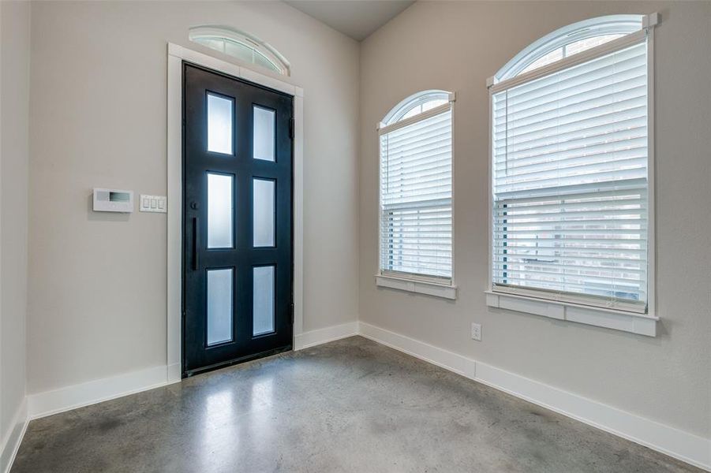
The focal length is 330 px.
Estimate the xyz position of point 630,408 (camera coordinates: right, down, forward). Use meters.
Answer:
(1.51, 0.95, 1.80)

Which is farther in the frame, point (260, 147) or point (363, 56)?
point (363, 56)

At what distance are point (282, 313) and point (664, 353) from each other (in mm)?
2644

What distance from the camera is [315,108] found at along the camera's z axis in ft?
10.8

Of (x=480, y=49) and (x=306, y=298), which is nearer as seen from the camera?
(x=480, y=49)

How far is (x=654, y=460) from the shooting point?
1.62 m

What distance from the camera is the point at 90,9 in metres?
2.12

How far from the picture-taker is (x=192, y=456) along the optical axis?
5.36ft

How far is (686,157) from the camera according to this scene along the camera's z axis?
1644mm

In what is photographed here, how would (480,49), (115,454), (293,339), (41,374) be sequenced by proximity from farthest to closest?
(293,339)
(480,49)
(41,374)
(115,454)

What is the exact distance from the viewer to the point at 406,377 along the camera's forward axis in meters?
2.55

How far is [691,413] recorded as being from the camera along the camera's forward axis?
63.8 inches

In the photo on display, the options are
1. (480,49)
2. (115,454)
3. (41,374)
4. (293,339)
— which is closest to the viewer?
(115,454)

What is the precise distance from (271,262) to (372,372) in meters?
1.28

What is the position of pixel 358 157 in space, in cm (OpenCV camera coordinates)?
(4, -88, 364)

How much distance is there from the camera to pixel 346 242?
3.54 meters

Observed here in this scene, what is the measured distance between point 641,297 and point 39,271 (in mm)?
3462

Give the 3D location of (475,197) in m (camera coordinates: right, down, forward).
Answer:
(0.92, -0.30, 2.52)

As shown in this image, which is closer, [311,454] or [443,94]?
[311,454]

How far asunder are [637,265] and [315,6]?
3.27 metres

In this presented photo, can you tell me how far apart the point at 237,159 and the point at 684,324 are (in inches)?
120

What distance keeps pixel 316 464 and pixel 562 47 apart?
2845 millimetres

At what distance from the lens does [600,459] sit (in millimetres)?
1623
